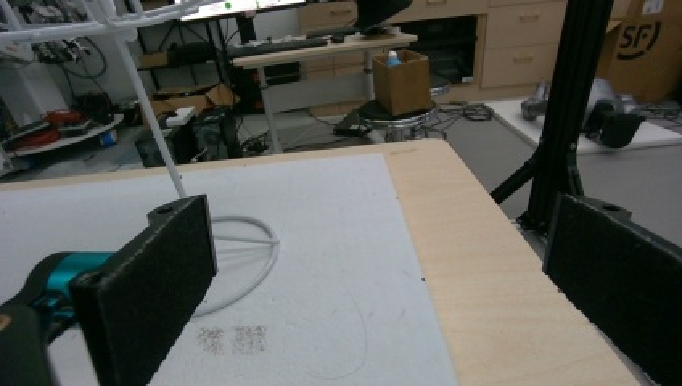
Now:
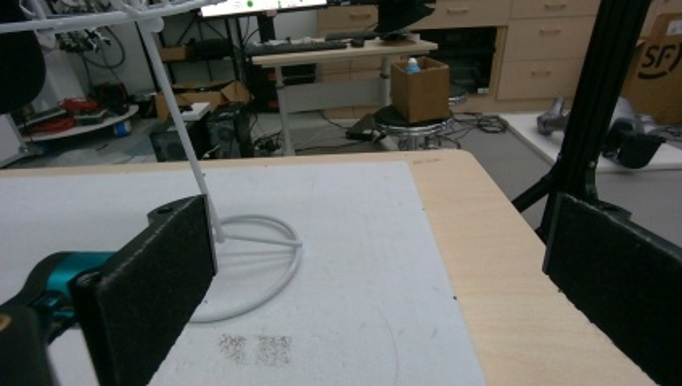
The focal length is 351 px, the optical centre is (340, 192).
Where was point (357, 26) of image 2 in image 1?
[338, 22]
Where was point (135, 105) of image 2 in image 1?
[120, 114]
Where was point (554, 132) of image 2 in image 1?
[538, 117]
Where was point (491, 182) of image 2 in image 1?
[464, 168]
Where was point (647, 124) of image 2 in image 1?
[627, 104]
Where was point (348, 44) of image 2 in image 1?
[328, 40]
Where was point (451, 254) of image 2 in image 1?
[423, 240]
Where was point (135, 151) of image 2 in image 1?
[123, 160]
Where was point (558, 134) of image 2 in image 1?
[542, 118]
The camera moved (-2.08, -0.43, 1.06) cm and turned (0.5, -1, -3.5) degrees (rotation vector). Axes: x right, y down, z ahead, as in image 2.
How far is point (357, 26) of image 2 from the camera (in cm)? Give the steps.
Same point in image 1: (338, 22)
Lens distortion: small
Corrected for the turn = (338, 22) rotated by (-0.5, 1, 3.5) degrees = (354, 26)
Shift in x = 354 - 357 = -3 px, too small to triangulate
Estimated depth ≈ 240.6 cm
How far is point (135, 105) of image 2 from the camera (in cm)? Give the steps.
Same point in image 1: (120, 114)
Lens distortion: small
Corrected for the turn = (120, 114) rotated by (-0.5, 1, 3.5) degrees = (134, 105)
Shift in x = 134 - 135 = -1 px, too small to triangulate
Estimated depth ≈ 285.5 cm
